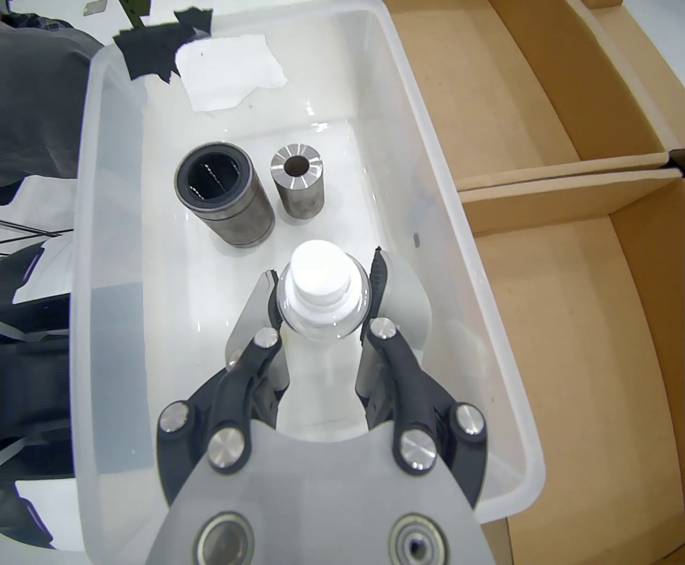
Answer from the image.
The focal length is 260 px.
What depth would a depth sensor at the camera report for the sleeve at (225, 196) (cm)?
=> ~15.7 cm.
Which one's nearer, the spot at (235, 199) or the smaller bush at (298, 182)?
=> The spot at (235, 199).
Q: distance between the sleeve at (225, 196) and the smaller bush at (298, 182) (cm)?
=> ~5.1 cm.
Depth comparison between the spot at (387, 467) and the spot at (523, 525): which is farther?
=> The spot at (523, 525).
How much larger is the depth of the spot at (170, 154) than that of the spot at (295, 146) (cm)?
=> ~5.4 cm.
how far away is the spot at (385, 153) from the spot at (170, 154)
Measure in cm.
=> ~20.2 cm.
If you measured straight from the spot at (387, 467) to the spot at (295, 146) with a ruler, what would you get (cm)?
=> ~19.3 cm.
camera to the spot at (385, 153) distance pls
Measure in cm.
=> ~19.6 cm.
